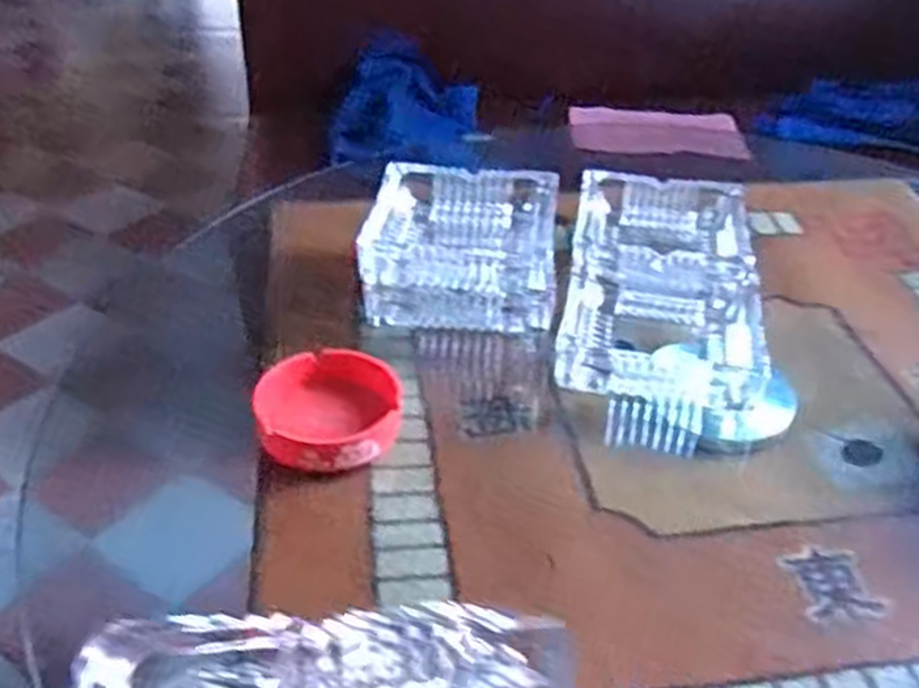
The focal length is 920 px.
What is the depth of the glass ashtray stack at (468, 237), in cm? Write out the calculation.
Edge pixels: (355, 250), (554, 250)
True span: about 16.8 cm
Span in the image = 554 - 355 = 199 px
Depth = focal length * true span / span in the image = 920 * 16.8 / 199 = 77.7 cm
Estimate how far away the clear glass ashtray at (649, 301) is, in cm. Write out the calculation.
Edge pixels: (653, 177), (653, 399)
True span: about 18.8 cm
Span in the image = 399 - 177 = 222 px
Depth = focal length * true span / span in the image = 920 * 18.8 / 222 = 77.9 cm
